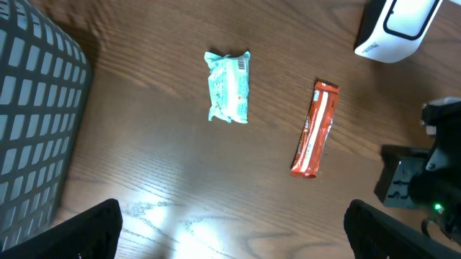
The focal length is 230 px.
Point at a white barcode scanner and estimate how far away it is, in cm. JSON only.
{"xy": [397, 19], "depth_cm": 37.2}
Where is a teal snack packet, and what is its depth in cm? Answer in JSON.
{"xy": [227, 78], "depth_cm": 38.5}
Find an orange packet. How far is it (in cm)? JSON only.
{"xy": [319, 121], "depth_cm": 44.0}
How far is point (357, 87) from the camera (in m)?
0.451
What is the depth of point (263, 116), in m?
0.434
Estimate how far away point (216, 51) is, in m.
0.421
